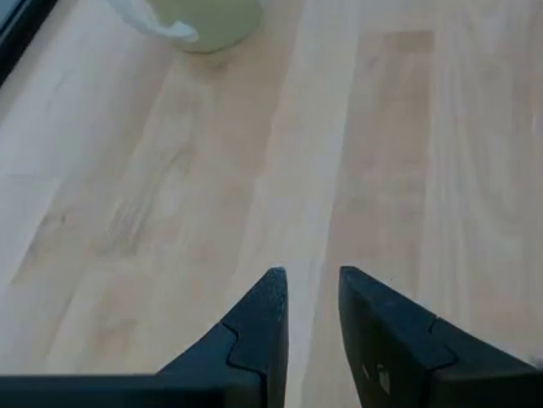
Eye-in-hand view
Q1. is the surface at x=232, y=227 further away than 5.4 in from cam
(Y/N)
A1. Y.

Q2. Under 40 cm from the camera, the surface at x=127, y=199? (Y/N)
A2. Y.

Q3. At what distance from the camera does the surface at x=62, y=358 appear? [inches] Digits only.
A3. 8.7

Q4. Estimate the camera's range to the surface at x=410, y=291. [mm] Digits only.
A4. 199

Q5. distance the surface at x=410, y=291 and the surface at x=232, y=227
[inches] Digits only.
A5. 4.0

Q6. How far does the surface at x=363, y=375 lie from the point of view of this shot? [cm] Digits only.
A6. 8.7

